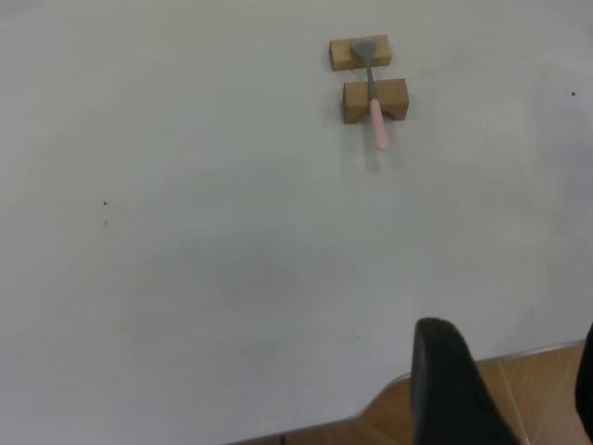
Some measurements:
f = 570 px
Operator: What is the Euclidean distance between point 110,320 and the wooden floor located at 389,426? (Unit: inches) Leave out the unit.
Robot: 9.8
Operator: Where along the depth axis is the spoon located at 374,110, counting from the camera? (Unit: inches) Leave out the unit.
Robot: 21.5
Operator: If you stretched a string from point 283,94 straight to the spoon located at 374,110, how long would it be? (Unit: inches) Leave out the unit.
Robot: 4.3
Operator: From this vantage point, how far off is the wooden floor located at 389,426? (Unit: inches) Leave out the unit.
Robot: 17.6
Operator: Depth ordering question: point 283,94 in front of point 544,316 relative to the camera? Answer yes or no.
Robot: No.
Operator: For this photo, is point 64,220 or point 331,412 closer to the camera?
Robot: point 331,412
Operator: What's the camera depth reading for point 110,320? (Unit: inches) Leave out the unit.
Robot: 19.4
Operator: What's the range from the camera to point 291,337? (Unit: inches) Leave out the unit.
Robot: 19.0
